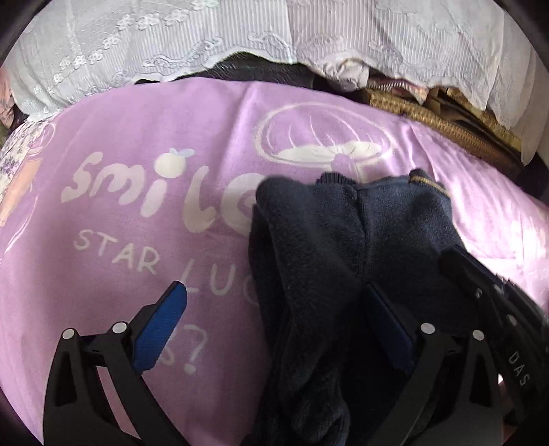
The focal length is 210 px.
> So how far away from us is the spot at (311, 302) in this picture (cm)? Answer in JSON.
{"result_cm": 9.1}
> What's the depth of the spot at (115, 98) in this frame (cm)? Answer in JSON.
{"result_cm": 24.7}
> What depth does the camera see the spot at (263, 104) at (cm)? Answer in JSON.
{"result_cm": 23.9}
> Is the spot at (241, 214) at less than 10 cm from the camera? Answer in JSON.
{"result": false}
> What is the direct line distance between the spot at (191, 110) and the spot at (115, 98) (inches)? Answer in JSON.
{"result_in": 7.9}
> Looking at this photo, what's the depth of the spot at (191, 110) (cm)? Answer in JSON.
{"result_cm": 22.4}
